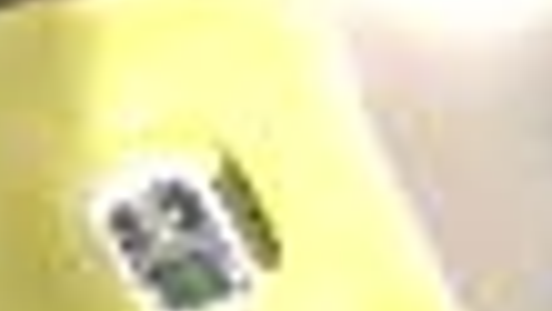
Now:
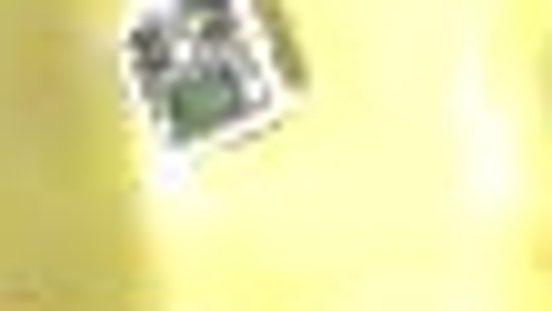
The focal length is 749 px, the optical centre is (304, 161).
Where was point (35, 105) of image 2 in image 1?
[32, 303]
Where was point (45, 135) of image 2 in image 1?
out of view
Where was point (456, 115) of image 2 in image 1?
[426, 299]
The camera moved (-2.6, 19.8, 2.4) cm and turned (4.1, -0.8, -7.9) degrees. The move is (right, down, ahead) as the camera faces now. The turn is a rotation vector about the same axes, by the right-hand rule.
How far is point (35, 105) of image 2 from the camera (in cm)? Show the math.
In image 1: (32, 303)
Lens distortion: too large to triangulate
Depth ≈ 64.8 cm
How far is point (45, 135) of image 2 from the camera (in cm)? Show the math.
In image 1: out of view, so can't triangulate
Depth ≈ 65.6 cm
